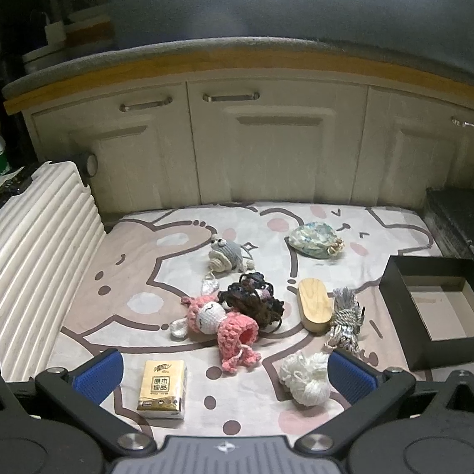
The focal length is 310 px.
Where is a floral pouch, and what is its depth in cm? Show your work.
Pixel: (313, 234)
Opposite edges: (288, 240), (342, 240)
Apparent size = 342 − 288 = 54 px
Physical size ≈ 10.2 cm
Depth = focal length × physical size / apparent size = 310 × 10.2 / 54 = 58.6 cm
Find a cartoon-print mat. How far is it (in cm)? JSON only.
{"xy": [143, 275], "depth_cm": 55.3}
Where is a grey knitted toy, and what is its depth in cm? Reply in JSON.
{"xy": [226, 252], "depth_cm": 51.7}
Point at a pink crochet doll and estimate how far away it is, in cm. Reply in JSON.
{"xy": [216, 321], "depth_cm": 42.1}
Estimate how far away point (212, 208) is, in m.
0.680
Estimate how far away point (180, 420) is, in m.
0.356
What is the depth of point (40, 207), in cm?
42.7
